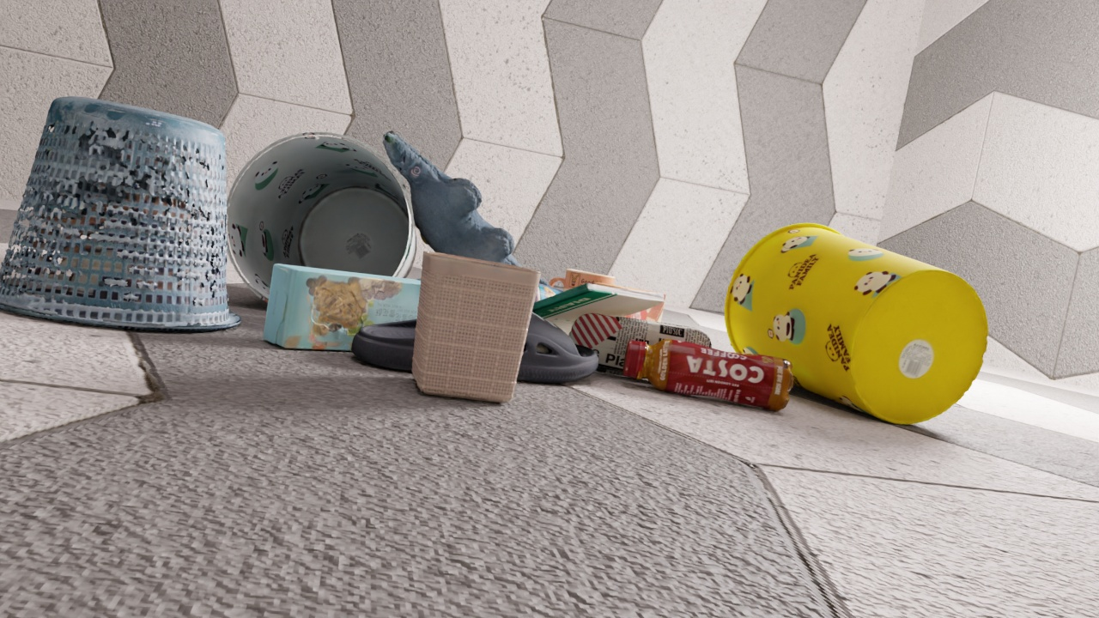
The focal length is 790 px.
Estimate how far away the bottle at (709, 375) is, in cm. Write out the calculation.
Opposite edges: (625, 356), (793, 386)
Physical size ~ 18.3 cm
Size in the image = sqrt((793 - 625)**2 + (386 - 356)**2) = 171 px
Distance from the camera = focal length * physical size / size in the image = 790 * 18.3 / 171 = 84.5 cm
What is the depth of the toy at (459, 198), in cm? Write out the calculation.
Opposite edges: (391, 131), (483, 260)
Physical size ~ 24.2 cm
Size in the image = sqrt((483 - 391)**2 + (260 - 131)**2) = 158 px
Distance from the camera = focal length * physical size / size in the image = 790 * 24.2 / 158 = 121.0 cm
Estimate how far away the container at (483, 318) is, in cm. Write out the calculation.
Opposite edges: (480, 259), (457, 398)
Physical size ~ 11.7 cm
Size in the image = sqrt((480 - 457)**2 + (398 - 259)**2) = 141 px
Distance from the camera = focal length * physical size / size in the image = 790 * 11.7 / 141 = 65.6 cm
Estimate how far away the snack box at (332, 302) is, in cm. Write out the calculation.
Opposite edges: (267, 302), (415, 319)
Physical size ~ 14.9 cm
Size in the image = sqrt((415 - 267)**2 + (319 - 302)**2) = 149 px
Distance from the camera = focal length * physical size / size in the image = 790 * 14.9 / 149 = 79.0 cm
